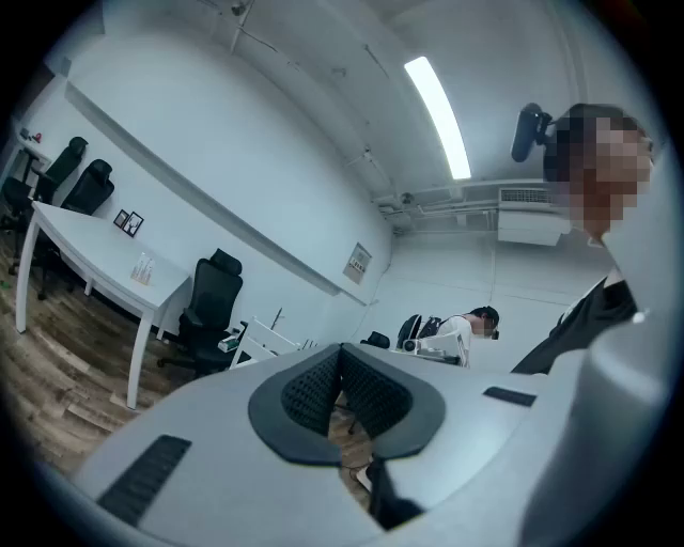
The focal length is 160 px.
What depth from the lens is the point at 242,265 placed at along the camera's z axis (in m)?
1.500

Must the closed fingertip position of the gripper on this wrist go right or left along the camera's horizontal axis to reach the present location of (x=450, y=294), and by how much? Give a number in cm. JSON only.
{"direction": "right", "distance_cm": 150.3}

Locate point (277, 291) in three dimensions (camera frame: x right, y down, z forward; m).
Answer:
(-0.714, 0.225, 1.770)

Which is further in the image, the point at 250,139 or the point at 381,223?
the point at 381,223

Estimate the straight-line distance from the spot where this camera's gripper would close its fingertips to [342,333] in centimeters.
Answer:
249.3

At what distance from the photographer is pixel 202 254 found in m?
1.241

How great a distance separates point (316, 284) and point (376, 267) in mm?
1103

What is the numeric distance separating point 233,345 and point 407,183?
2.703m

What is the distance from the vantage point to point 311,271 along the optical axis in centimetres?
202.7

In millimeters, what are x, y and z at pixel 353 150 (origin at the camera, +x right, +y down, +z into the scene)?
(176, -1607, 1836)

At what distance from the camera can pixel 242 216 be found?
1318 millimetres

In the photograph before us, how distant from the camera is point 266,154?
4.471ft

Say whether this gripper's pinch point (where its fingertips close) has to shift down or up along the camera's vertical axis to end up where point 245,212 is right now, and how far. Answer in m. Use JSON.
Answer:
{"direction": "up", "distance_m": 0.608}

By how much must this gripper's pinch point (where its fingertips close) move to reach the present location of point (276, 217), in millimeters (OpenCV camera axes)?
(-653, -604, 1424)

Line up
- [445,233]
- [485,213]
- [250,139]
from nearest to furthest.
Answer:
[250,139]
[485,213]
[445,233]

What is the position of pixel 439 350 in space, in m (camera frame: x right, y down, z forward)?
(0.131, 0.104, 0.179)

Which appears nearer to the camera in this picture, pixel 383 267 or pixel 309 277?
pixel 309 277

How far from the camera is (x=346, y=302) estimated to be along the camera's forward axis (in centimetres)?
239.2

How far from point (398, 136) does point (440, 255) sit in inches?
70.80

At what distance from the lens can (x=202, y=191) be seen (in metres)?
1.068

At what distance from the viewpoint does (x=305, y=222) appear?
175.0cm

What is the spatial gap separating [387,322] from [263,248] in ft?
6.343

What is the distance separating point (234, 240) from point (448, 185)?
2562 mm

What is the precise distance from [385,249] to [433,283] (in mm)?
1002

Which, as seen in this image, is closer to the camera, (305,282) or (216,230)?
(216,230)

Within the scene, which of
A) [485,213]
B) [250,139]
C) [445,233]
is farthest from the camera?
[445,233]

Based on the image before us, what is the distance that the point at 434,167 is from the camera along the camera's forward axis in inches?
63.77
